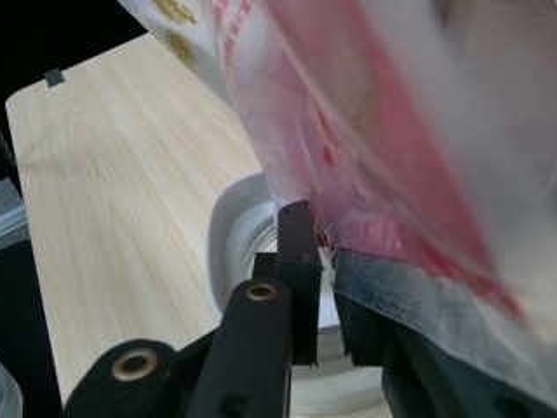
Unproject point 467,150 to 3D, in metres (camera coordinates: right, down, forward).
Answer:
(0.031, -0.010, 0.061)

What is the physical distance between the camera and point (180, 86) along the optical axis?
0.423m

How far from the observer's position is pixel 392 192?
0.071 meters

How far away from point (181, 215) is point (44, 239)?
0.118m

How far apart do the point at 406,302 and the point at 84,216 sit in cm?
30.6

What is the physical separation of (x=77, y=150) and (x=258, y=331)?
1.256ft

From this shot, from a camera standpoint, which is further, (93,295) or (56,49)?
(56,49)

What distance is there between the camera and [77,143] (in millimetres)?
390

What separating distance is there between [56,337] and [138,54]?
0.379m

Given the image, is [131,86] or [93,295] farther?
[131,86]

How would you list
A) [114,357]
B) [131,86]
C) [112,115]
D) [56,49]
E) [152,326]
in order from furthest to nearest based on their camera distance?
[56,49], [131,86], [112,115], [152,326], [114,357]

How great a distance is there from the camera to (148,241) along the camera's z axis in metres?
0.286

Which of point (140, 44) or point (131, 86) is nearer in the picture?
point (131, 86)

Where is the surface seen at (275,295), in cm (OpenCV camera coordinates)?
(0.0, 1.6, 7.2)

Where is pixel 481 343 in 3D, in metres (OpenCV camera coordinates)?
(0.035, 0.023, 0.064)

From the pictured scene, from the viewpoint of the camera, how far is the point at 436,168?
63 millimetres

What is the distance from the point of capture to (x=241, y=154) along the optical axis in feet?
1.075

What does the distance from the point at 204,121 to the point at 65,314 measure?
0.676 feet

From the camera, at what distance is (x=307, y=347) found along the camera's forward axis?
81 millimetres

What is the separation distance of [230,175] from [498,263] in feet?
0.872

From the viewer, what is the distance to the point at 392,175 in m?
0.069

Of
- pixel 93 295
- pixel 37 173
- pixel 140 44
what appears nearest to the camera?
pixel 93 295

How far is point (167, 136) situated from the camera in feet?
1.203
